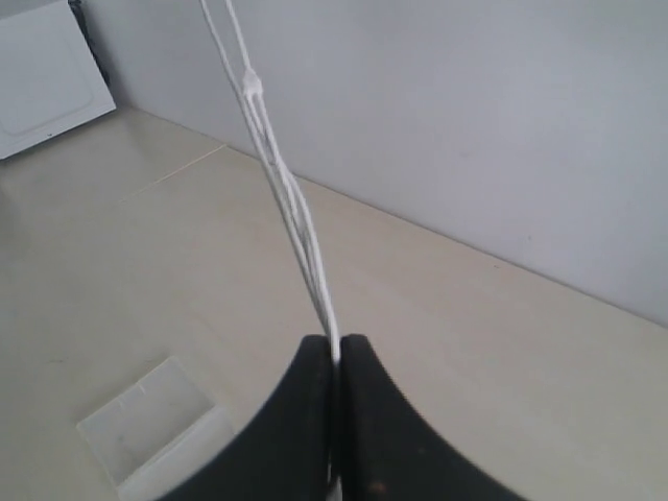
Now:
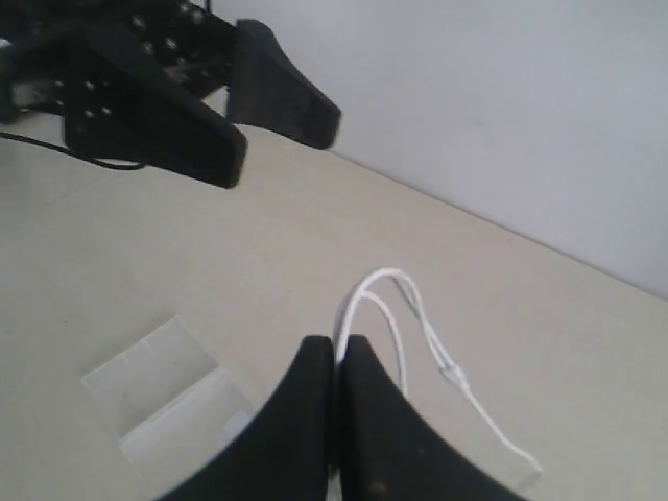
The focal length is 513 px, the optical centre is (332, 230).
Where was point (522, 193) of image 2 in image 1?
[505, 220]
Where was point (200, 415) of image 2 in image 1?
[198, 457]
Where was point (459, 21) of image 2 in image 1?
[435, 60]
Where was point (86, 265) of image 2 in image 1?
[78, 309]
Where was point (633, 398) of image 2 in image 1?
[623, 418]
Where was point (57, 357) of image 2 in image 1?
[52, 404]
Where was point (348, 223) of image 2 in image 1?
[337, 255]
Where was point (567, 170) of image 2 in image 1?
[546, 197]
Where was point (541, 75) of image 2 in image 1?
[515, 109]
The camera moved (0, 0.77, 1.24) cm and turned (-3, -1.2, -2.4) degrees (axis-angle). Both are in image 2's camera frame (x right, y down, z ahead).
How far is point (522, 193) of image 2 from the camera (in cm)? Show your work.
Match in image 1: (505, 220)
Lens distortion: small
With the camera's turn undone = (505, 220) rotated by (3, 1.2, 2.4) degrees = (518, 200)
Shift in y = 200 - 193 = 7 px, too small to triangulate
Estimated depth: about 56.8 cm
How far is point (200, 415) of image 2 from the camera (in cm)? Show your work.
Match in image 1: (198, 457)
Lens distortion: small
With the camera's turn undone = (198, 457) rotated by (3, 1.2, 2.4) degrees = (204, 419)
Shift in x = 204 - 200 = 4 px, too small to triangulate
Estimated depth: about 47.2 cm
